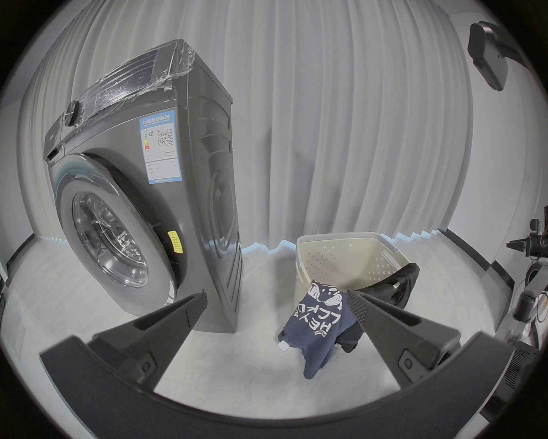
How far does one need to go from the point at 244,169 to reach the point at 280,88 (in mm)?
445

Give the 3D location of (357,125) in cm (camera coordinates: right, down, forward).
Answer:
(44.0, -49.4, 64.2)

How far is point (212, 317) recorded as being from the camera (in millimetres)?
417

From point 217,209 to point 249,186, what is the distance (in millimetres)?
483

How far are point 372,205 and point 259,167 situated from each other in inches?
31.28

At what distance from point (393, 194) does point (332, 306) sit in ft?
3.167

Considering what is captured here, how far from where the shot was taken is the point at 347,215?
0.938m

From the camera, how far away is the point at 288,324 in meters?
0.421

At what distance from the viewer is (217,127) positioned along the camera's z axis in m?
0.335

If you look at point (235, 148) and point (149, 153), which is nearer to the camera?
point (149, 153)

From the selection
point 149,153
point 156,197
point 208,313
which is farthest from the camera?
point 208,313

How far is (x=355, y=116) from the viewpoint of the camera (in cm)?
61.4

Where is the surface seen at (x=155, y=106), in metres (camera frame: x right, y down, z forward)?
(-0.178, -0.170, 0.150)

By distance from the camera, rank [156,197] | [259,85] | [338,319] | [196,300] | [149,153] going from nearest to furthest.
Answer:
[196,300], [149,153], [156,197], [338,319], [259,85]

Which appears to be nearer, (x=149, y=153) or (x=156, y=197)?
(x=149, y=153)

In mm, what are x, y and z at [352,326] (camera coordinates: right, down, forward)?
(221, 299, 329)

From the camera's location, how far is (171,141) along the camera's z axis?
0.595 feet

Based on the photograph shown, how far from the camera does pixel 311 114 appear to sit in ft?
2.076

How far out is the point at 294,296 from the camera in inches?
24.89

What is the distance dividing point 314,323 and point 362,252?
40.0cm

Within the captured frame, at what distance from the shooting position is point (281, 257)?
0.941 meters

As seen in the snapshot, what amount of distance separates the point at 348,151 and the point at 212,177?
70.5cm
